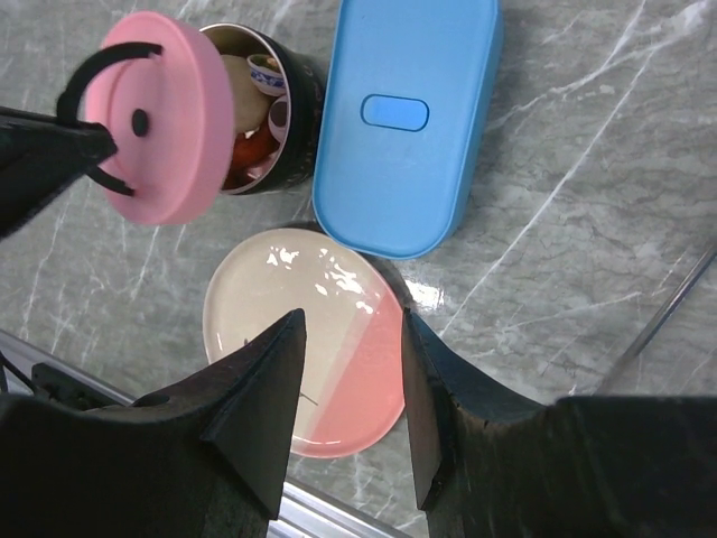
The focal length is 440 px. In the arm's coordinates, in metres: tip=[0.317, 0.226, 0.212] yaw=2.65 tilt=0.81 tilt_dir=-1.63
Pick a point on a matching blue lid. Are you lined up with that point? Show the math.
Matching blue lid: pixel (415, 62)
Spot straight below the gripper: (469, 252)
Offset right in the picture ≈ -0.027 m
Offset up in the picture ≈ 0.125 m
Picture right, in the arm's axes = (cos(yaw), sin(yaw)) = (cos(2.65), sin(2.65)) = (-0.882, 0.472)
Picture up, in the arm's axes = (-sin(yaw), cos(yaw)) = (-0.472, -0.882)
Move = offset right * picture right + offset up * picture up = -0.027 * (-0.882, 0.472) + 0.125 * (-0.472, -0.882) = (-0.035, -0.123) m
New position = tip + move = (0.317, 0.226) + (-0.035, -0.123) = (0.282, 0.103) m
Length of the move = sqrt((-0.035)^2 + (-0.123)^2) = 0.128 m
Lined up (within 0.02 m)? 0.128 >= 0.02, so no
